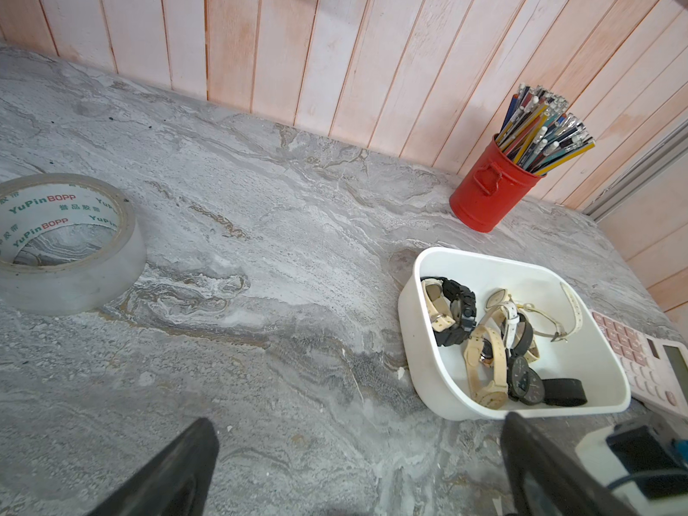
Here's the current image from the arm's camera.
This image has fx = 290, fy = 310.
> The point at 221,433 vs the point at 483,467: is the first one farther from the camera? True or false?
false
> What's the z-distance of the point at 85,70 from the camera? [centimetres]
From the lens, the point at 85,70 is about 38.9 centimetres away.
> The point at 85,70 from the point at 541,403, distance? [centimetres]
From the point at 85,70 to the point at 541,403 it is 66.8 centimetres.
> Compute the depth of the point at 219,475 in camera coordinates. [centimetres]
The range from the camera to the point at 219,475 is 19.9 centimetres.
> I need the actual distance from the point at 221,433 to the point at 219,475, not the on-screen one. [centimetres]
From the point at 221,433 to the point at 219,475 it is 2.4 centimetres.
